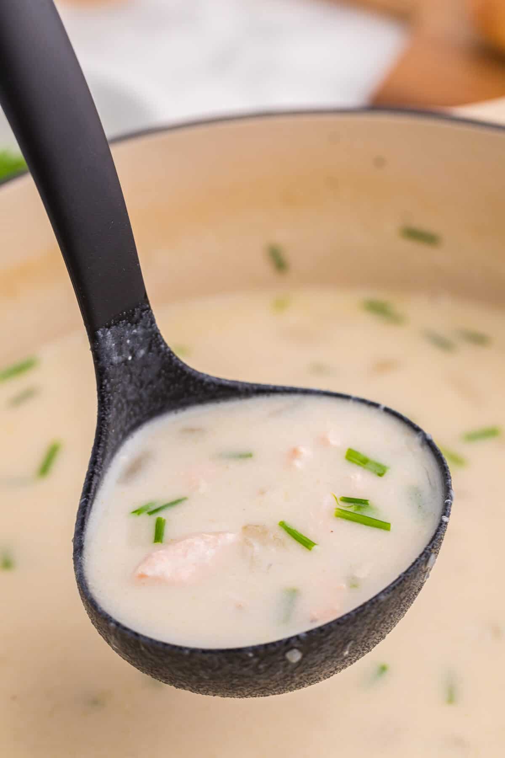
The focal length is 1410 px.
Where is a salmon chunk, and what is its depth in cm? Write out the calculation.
Location: (184, 557)
Opposite edges: (135, 577), (237, 535)
Size in the image = √((237 − 135)² + (577 − 535)²) = 110 px
Physical size ≈ 2.6 cm
Depth = focal length × physical size / size in the image = 1410 × 2.6 / 110 = 33.3 cm
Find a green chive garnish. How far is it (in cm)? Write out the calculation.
Location: (362, 519)
Opposite edges: (335, 511), (390, 527)
Size in the image = √((390 − 335)² + (527 − 511)²) = 57 px
Physical size ≈ 1.4 cm
Depth = focal length × physical size / size in the image = 1410 × 1.4 / 57 = 34.6 cm
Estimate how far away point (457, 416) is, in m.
0.45
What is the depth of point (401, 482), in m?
0.35
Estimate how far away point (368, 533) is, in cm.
34.1
